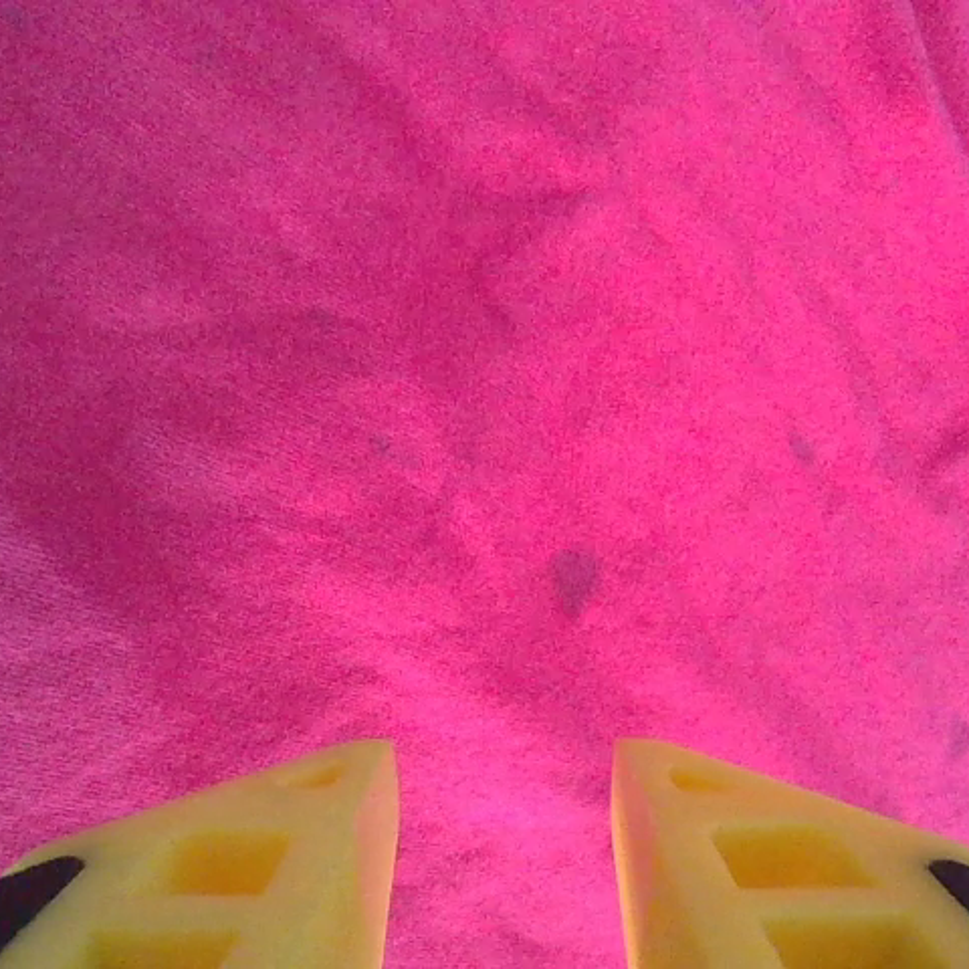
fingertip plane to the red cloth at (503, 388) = 7 cm
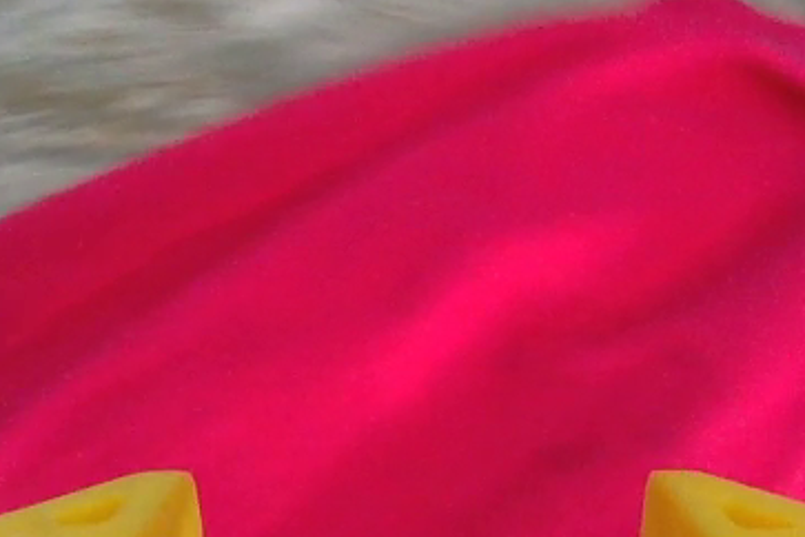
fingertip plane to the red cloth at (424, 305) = 17 cm
